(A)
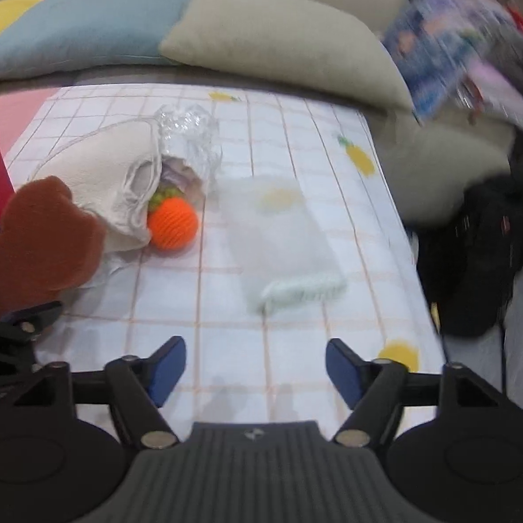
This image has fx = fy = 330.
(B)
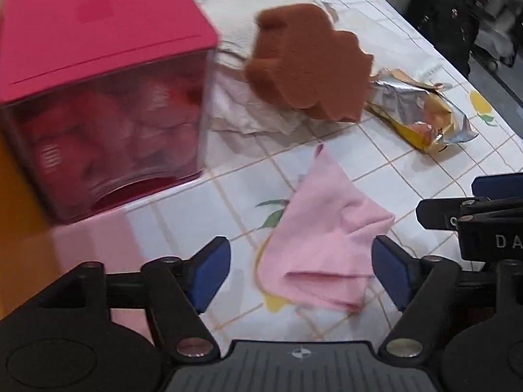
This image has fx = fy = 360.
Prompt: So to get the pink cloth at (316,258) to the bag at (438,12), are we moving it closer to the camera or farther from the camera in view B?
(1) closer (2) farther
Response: (2)

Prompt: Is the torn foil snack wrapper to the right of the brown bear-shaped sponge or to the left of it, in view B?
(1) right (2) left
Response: (1)

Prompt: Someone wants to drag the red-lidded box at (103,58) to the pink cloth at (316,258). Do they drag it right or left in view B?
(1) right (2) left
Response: (1)

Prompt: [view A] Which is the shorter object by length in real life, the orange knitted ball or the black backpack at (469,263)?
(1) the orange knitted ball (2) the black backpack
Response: (1)

